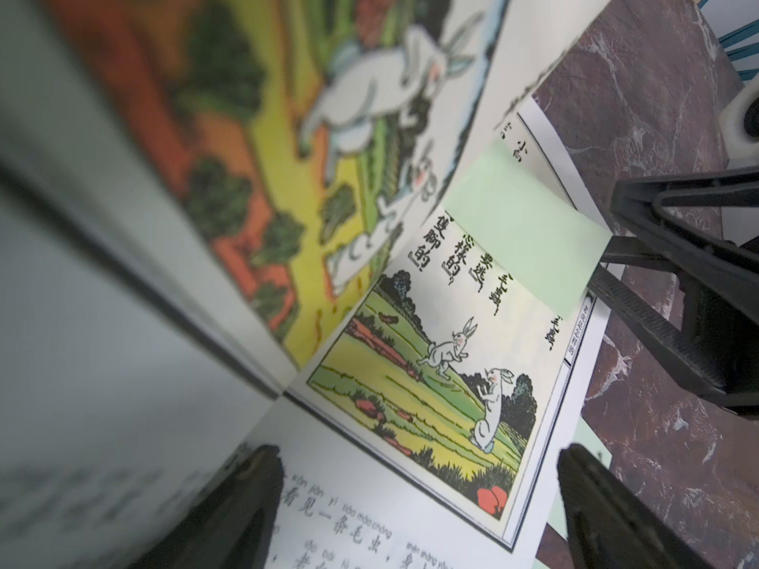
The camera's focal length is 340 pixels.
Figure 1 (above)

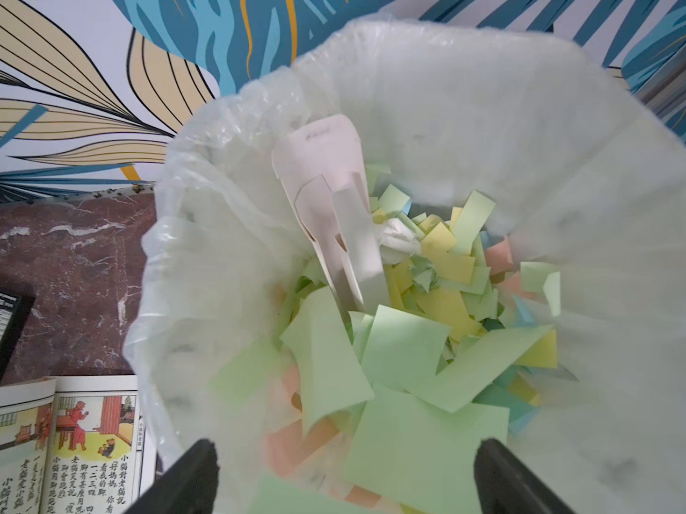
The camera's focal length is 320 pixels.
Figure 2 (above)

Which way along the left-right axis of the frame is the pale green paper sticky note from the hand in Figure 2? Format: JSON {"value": "right"}
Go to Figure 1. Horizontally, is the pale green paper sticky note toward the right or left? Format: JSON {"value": "right"}
